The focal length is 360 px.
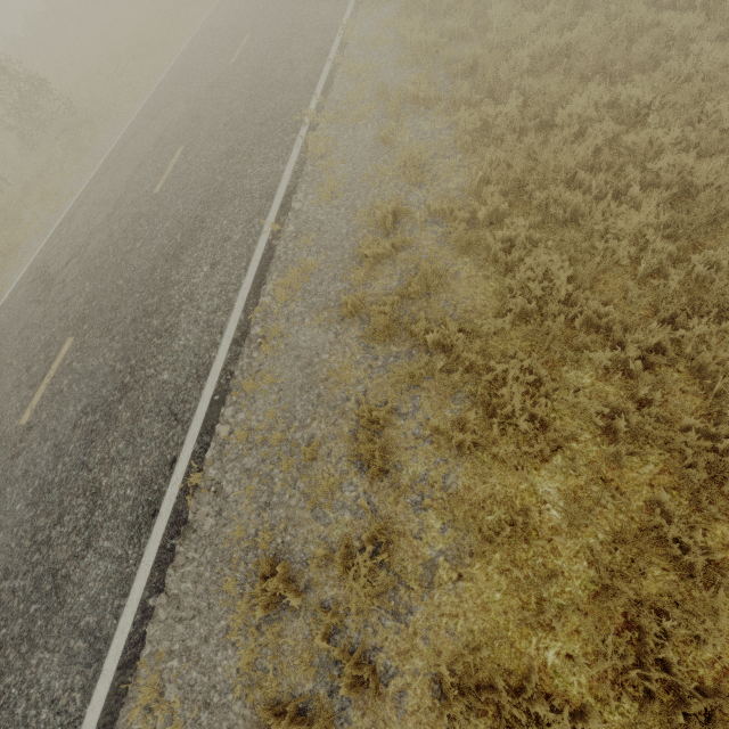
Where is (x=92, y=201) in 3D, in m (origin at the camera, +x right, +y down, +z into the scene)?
(-7.37, -4.44, 9.89)

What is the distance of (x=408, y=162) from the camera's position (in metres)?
6.31

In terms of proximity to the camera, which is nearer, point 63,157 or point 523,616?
point 523,616

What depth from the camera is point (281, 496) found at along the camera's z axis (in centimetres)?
461

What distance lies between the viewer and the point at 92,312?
23.9 feet

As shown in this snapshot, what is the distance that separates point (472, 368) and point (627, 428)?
1730 millimetres

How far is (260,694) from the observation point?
363 cm

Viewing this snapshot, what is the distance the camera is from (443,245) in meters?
5.67

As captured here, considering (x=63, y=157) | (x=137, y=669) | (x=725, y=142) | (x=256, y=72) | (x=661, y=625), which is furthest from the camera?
(x=63, y=157)

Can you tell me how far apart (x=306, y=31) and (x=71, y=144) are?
840 cm

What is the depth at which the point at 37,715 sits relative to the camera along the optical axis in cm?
407

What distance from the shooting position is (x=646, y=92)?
17.7ft

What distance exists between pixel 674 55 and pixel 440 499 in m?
7.74

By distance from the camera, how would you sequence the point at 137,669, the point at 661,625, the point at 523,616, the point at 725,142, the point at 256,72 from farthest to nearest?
the point at 256,72 → the point at 725,142 → the point at 137,669 → the point at 523,616 → the point at 661,625

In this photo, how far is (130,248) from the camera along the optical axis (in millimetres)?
7988

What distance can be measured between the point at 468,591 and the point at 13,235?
588 inches

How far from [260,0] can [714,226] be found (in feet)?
55.3

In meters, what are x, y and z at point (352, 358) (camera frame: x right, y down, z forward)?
(-0.17, -0.09, 5.25)

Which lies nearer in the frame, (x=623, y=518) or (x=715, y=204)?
(x=623, y=518)

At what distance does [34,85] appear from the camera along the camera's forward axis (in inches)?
503

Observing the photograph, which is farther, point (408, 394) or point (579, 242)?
point (579, 242)

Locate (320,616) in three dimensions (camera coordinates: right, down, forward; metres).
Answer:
(-0.46, 2.67, 3.86)

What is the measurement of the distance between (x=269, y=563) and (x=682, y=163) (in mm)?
7182
